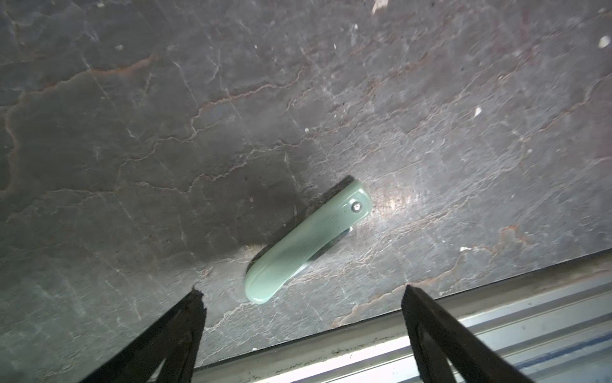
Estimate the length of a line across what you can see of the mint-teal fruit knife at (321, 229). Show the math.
True size ≈ 9.6 cm
Edge pixels: (245, 294), (366, 192)
Apparent size = sqrt((366 - 245)^2 + (294 - 192)^2) = 158 px
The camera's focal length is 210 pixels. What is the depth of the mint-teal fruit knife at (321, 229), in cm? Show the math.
Depth = focal length * true size / apparent size = 210 * 9.6 / 158 = 12.8 cm
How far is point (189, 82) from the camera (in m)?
0.117
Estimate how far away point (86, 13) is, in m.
0.106
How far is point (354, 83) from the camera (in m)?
0.128
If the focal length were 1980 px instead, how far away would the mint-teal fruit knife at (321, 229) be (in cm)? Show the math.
Depth = focal length * true size / apparent size = 1980 * 9.6 / 158 = 120.3 cm
